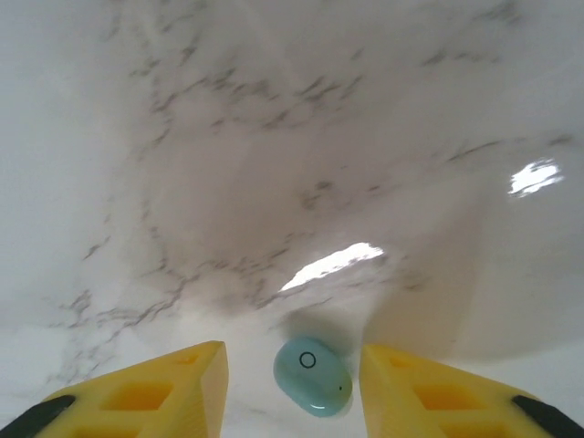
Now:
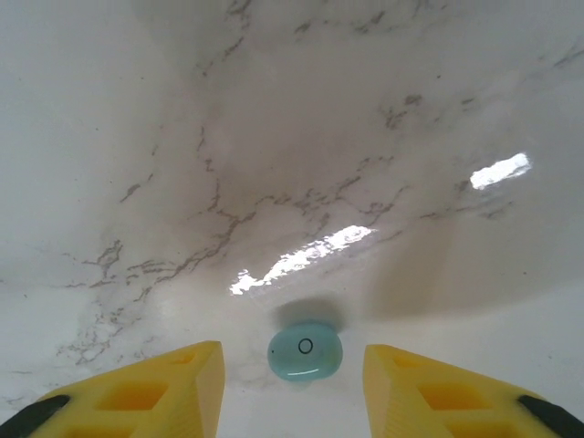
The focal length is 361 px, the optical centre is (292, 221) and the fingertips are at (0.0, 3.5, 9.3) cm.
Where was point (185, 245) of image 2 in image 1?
[143, 297]
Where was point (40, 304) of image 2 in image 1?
[28, 339]
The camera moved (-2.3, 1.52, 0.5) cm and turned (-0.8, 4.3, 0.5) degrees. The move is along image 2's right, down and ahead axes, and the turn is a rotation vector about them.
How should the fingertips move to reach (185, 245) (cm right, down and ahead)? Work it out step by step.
In image 1: (143, 297)
Lens distortion: small
With the camera's turn undone = (143, 297) rotated by (0.8, -4.3, -0.5) degrees = (111, 296)
Parallax in x = 111 − 185 = -74 px
Pixels from centre = 111 − 292 = -181 px
Depth = (focal length × move right − pixels from centre × move ahead) / parallax = (361 × (-2.3) − (-181) × 0.5) / (-74) = (-830.3 − (-90.5)) / (-74) = -739.8 / (-74) = 10.0 cm
Right of the camera = (x − centre x) × depth / focal length = (185 − 292) × 10.0 / 361 = -3.0 cm
Down from the camera = (y − centre y) × depth / focal length = (245 − 221) × 10.0 / 361 = 0.7 cm
Offset = (right, down, depth) − fingertips = (-3.0, 0.7, 10.0) − (0.0, 3.5, 9.3) = (-3.0, -2.8, 0.7) cm
If I closed now, would that point be between the fingertips? no
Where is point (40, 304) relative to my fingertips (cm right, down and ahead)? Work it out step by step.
In image 1: (28, 339)
Lens distortion: small
With the camera's turn undone = (28, 339) rotated by (0.8, -4.3, -0.5) degrees = (-14, 343)
Parallax in x = -14 − 40 = -54 px
Pixels from centre = -14 − 292 = -306 px
Depth = (focal length × move right − pixels from centre × move ahead) / parallax = (361 × (-2.3) − (-306) × 0.5) / (-54) = (-830.3 − (-153)) / (-54) = -677.3 / (-54) = 12.5 cm
Right of the camera = (x − centre x) × depth / focal length = (40 − 292) × 12.5 / 361 = -8.7 cm
Down from the camera = (y − centre y) × depth / focal length = (304 − 221) × 12.5 / 361 = 2.9 cm
Offset = (right, down, depth) − fingertips = (-8.7, 2.9, 12.5) − (0.0, 3.5, 9.3) = (-8.7, -0.6, 3.2) cm
If I closed now, would that point be between the fingertips? no
